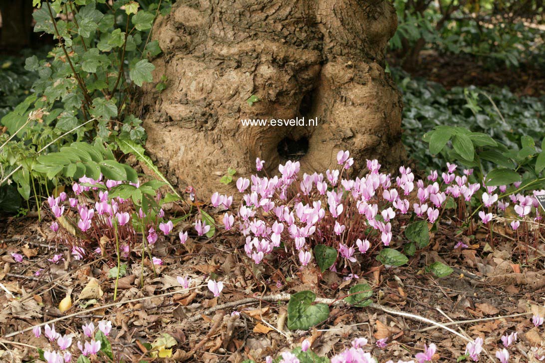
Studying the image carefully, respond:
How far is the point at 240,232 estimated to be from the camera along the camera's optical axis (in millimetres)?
2982

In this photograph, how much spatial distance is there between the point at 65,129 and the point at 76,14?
0.73 metres

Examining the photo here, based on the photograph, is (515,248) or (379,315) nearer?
(379,315)

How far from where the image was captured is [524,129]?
17.0 feet

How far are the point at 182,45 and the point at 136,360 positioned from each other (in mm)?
1968

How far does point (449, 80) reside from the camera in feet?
23.9

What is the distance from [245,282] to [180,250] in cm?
45

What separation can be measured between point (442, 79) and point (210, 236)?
5.46 meters

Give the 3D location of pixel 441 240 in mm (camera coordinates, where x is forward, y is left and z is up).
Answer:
(3037, -965, -337)

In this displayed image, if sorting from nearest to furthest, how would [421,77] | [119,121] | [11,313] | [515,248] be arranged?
[11,313] → [515,248] → [119,121] → [421,77]

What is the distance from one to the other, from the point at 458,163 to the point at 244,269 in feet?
8.12

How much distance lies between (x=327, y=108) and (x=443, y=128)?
755mm

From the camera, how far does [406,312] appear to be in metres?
2.40

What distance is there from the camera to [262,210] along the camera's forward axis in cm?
310

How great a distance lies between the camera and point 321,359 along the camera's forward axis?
6.57 ft

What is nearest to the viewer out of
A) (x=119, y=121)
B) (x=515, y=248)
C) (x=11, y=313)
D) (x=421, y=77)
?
(x=11, y=313)

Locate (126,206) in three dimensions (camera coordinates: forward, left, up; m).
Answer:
(2.83, 0.78, -0.13)

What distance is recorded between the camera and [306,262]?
7.74ft

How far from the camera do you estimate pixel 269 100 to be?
10.5ft

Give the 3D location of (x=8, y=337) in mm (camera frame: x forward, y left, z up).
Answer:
(2264, 1120, -662)

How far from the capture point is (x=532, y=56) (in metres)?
7.89

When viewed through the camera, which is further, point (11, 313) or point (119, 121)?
point (119, 121)

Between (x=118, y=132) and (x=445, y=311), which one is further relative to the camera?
(x=118, y=132)
